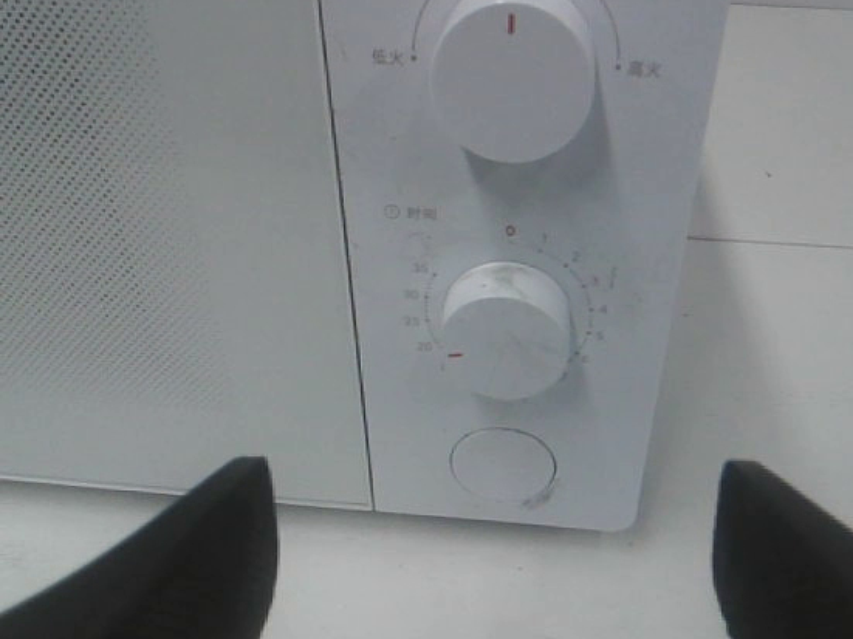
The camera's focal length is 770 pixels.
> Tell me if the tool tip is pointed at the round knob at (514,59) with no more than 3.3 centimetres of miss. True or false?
false
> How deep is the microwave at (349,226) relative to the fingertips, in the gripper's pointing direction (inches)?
4.3 inches
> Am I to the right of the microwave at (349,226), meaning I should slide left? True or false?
true
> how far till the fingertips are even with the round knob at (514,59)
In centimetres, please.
7.5 centimetres
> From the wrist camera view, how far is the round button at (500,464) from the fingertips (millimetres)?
143 millimetres
